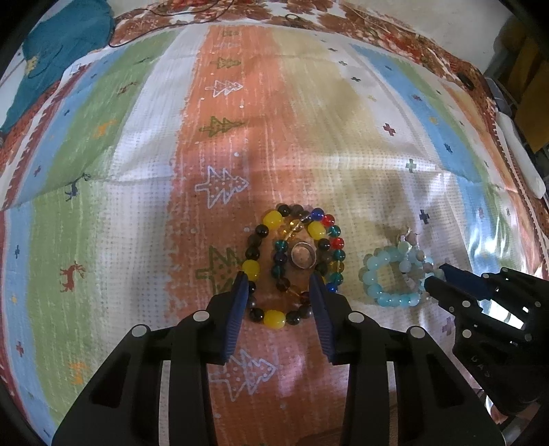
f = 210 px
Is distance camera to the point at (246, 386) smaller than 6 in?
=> yes
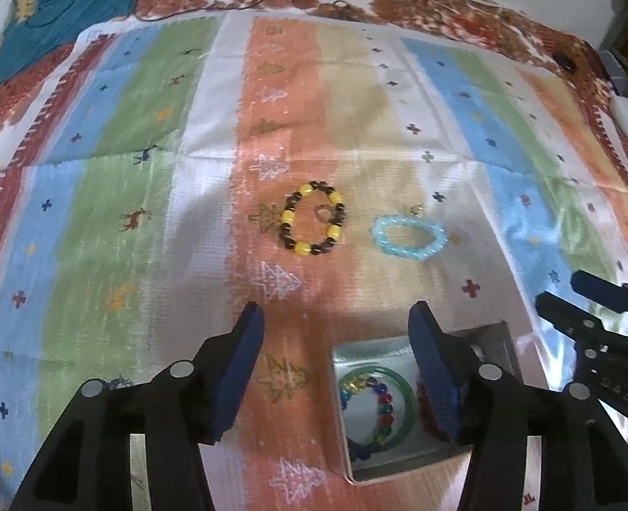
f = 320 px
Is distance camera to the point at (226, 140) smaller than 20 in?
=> yes
